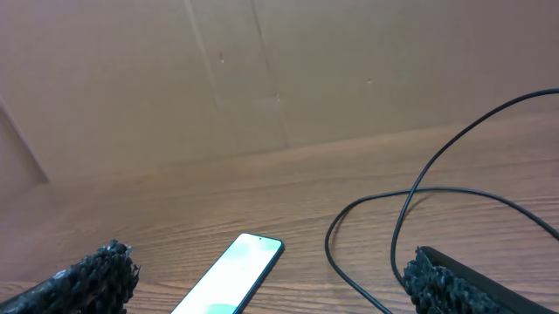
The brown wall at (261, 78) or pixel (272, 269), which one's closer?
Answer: Pixel (272, 269) is in front.
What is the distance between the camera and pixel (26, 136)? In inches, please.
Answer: About 33.6 in.
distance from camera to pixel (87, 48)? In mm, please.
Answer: Somewhere near 675 mm.
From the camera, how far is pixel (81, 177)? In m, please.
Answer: 0.870 m.
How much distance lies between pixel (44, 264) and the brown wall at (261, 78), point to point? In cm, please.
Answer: Approximately 52.6 cm.
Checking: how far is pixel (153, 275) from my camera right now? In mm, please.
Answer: Approximately 387 mm.
